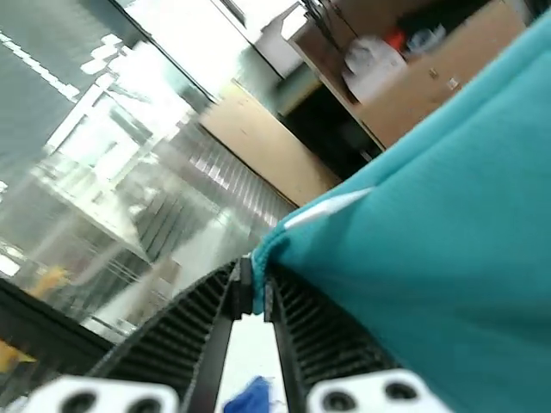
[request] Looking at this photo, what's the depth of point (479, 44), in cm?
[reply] 120.5cm.
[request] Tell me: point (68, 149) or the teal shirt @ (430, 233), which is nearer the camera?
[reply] The teal shirt @ (430, 233).
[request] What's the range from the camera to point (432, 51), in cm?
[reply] 125.5cm.
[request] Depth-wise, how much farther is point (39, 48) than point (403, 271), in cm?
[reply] 169.6cm.
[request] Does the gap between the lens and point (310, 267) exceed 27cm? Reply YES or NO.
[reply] NO.
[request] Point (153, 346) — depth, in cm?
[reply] 8.7cm.
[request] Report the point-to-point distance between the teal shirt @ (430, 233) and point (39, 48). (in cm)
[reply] 218.4cm.
